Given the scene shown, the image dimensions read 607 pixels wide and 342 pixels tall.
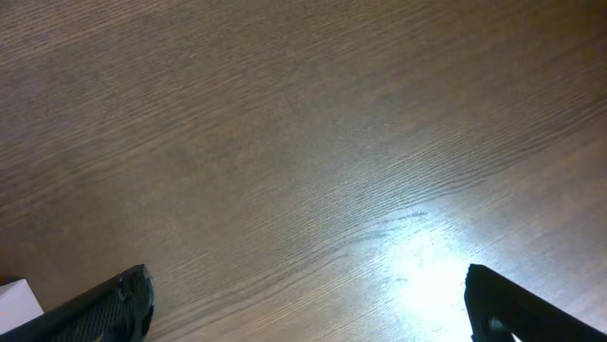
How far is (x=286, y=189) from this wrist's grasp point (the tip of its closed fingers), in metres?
0.196

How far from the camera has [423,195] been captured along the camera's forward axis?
322 mm

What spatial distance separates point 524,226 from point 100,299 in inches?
16.63

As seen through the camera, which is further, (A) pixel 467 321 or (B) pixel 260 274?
(A) pixel 467 321

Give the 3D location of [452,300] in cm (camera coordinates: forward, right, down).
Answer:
(35.3, 17.6, 15.1)

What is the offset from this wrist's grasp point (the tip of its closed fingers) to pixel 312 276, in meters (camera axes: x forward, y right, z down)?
(0.215, 0.012, 0.073)

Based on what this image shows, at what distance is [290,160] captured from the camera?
286 mm

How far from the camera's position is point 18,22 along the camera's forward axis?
0.227 m

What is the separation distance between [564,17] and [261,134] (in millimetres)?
344

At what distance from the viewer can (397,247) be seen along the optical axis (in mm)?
326

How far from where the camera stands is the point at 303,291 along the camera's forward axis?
311 millimetres

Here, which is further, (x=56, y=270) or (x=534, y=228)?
(x=534, y=228)

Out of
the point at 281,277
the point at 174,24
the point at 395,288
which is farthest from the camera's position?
the point at 395,288

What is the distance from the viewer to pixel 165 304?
0.929 ft

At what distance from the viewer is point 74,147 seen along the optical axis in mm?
247

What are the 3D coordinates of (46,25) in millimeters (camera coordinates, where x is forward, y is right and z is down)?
(230, -192, -109)

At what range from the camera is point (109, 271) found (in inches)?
10.54

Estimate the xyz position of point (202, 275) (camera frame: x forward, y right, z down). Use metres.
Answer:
(0.286, -0.092, 0.099)

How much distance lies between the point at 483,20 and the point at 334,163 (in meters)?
0.208

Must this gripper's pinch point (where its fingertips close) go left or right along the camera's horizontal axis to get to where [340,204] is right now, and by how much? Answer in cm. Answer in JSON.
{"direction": "right", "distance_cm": 4.0}

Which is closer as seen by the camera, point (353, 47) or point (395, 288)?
point (353, 47)

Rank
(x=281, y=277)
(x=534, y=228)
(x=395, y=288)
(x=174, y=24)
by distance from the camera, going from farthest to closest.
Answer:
1. (x=534, y=228)
2. (x=395, y=288)
3. (x=281, y=277)
4. (x=174, y=24)

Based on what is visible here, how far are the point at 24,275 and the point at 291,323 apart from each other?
23.9 cm

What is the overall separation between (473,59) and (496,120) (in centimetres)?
7.0

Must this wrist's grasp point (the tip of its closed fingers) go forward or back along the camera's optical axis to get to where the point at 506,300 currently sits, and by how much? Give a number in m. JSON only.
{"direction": "back", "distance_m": 0.020}

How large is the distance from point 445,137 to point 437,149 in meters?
0.015

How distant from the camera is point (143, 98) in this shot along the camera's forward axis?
252 millimetres
